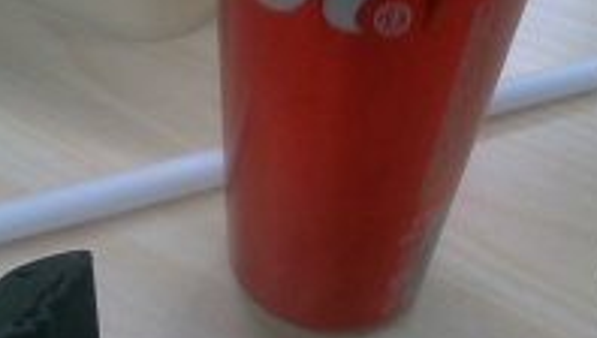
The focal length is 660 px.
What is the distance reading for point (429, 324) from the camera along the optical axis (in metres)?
0.18

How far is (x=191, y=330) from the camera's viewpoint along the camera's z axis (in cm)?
17.2

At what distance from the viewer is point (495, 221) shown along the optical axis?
205 mm

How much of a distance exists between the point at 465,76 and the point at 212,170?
10.7 centimetres

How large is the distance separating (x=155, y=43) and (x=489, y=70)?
16.1 cm

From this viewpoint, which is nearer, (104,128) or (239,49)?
(239,49)

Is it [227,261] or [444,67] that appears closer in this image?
[444,67]

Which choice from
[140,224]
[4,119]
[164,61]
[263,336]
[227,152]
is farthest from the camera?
[164,61]

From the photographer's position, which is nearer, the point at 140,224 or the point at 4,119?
the point at 140,224

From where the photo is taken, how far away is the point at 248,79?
123 mm

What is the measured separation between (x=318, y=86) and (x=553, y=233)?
0.12 meters

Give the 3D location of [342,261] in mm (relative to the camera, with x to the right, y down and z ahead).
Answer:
(10, 21, 148)

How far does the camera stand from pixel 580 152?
0.23 m

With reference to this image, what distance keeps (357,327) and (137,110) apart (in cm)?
11.0

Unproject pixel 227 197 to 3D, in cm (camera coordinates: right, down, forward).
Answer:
(-1.7, 0.7, 15.9)

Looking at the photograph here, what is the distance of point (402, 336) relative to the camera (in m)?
0.17

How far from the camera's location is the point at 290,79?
116 mm

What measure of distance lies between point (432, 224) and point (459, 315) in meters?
0.04

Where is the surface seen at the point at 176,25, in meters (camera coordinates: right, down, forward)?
(-0.046, -0.053, 0.252)

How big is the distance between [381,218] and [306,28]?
4.8 centimetres

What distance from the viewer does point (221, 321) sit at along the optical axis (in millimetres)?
174

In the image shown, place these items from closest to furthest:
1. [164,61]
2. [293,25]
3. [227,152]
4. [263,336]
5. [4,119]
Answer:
[293,25] → [227,152] → [263,336] → [4,119] → [164,61]

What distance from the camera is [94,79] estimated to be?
0.777 feet
